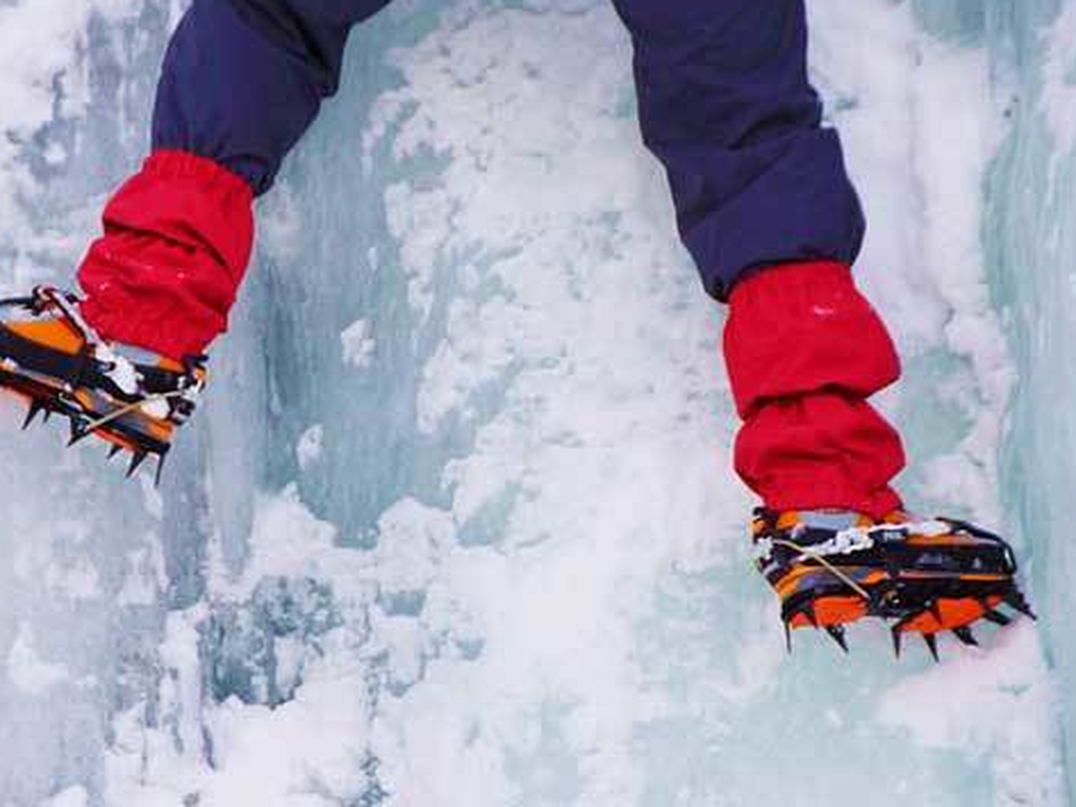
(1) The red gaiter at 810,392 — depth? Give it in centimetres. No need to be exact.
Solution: 228
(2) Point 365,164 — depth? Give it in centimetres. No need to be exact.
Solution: 263
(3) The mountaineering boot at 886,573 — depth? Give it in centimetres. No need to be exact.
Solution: 223
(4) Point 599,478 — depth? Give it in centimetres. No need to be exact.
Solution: 253
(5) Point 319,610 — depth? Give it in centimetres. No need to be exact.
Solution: 258
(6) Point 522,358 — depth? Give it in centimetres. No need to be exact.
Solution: 257
